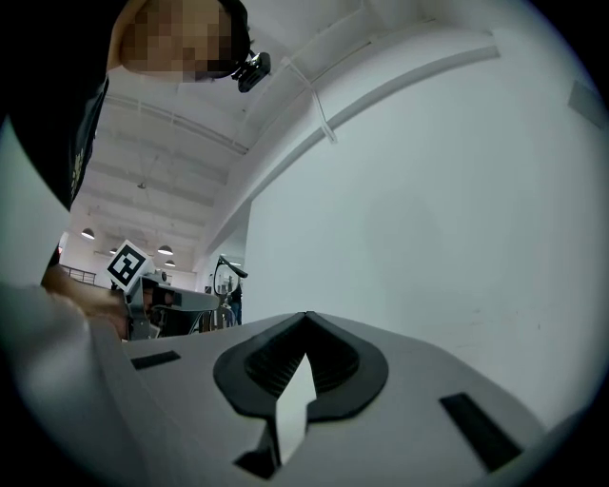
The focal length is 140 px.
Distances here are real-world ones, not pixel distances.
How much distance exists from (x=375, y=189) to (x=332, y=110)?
0.69 m

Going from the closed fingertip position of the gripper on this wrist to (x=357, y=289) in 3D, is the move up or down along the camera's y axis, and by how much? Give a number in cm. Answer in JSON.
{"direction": "down", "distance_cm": 11.7}

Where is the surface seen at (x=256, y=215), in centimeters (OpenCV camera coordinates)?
(-45.7, -23.4, 125.2)

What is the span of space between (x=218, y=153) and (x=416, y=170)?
10.643 ft

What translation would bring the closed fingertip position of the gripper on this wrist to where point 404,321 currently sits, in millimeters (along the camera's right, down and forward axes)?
(293, 183, 230)

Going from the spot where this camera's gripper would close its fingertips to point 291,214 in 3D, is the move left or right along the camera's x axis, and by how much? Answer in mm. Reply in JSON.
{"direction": "left", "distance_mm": 84}

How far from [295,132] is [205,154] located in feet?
8.09

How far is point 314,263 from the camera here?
2.104 ft

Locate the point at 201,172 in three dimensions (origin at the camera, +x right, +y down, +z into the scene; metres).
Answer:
(-2.361, -1.536, 2.606)

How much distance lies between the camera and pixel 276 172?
3.658ft

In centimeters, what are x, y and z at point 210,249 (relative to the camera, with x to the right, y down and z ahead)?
(-234.1, 21.0, 311.7)

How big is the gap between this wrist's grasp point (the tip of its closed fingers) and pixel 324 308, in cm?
50.0

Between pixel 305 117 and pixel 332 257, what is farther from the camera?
pixel 305 117

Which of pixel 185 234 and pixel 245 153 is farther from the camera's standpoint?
pixel 185 234

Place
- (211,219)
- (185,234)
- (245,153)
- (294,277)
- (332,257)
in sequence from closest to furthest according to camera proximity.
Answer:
(332,257)
(294,277)
(245,153)
(211,219)
(185,234)

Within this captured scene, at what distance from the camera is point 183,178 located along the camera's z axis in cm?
276.4

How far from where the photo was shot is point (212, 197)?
3636 mm

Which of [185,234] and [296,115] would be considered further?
[185,234]

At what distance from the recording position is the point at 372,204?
49.9 centimetres

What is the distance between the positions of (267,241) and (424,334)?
3.140 feet

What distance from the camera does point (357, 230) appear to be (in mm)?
525

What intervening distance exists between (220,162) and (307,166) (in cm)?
278.2

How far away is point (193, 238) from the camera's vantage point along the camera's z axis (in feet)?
16.08

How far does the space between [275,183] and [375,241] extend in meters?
0.96

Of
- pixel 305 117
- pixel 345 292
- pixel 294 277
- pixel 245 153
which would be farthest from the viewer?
pixel 245 153

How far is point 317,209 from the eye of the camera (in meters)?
0.71

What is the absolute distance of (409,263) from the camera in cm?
37.0
